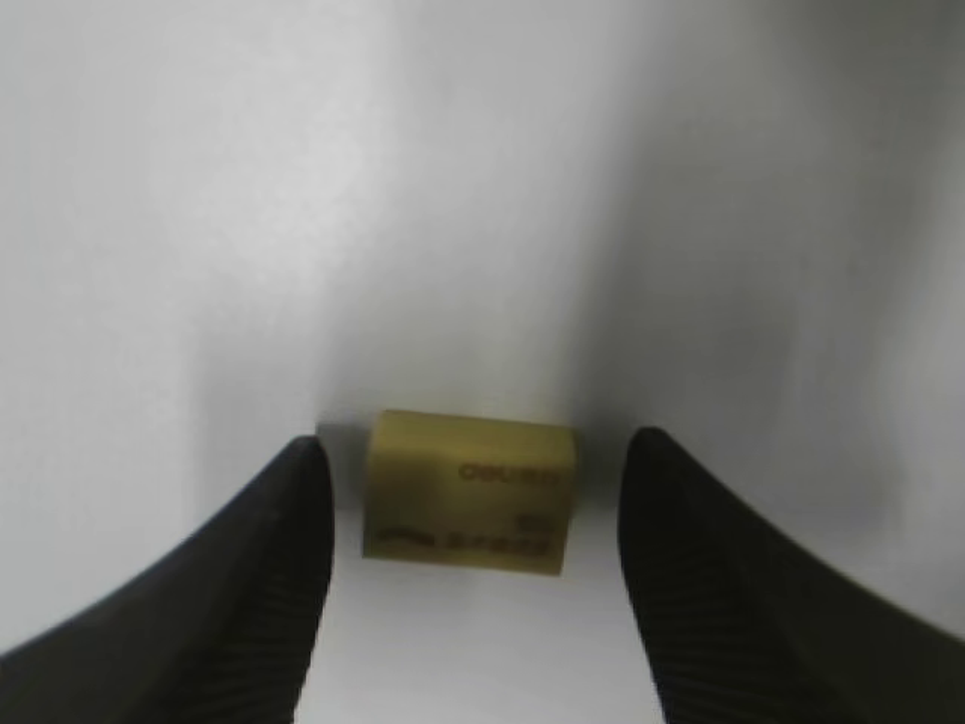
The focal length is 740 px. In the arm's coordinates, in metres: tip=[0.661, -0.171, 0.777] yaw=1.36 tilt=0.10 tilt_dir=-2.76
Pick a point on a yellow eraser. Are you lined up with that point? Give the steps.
Yellow eraser: at (471, 490)
Spot straight below the gripper: (478, 488)
Error right in the image ≈ 0.000 m
Error up in the image ≈ 0.006 m
Image right, in the arm's axes = (cos(yaw), sin(yaw)) = (cos(1.36), sin(1.36)) = (0.209, 0.978)
Image up, in the arm's axes = (-sin(yaw), cos(yaw)) = (-0.978, 0.209)
Move = error right * image right + error up * image up = 0.000 * (0.209, 0.978) + 0.006 * (-0.978, 0.209) = (-0.006, 0.001) m
Goal = tip + move = (0.661, -0.171) + (-0.006, 0.001) = (0.655, -0.170) m
Distance to move = sqrt((-0.006)^2 + 0.001^2) = 0.006 m
Lined up (within 0.02 m)? 0.006 < 0.02, so yes
